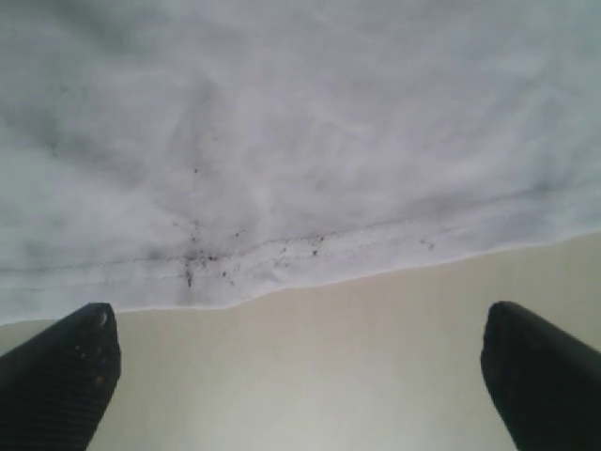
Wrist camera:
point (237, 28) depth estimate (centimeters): 14.6
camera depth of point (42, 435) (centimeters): 8.8
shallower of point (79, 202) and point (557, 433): point (557, 433)
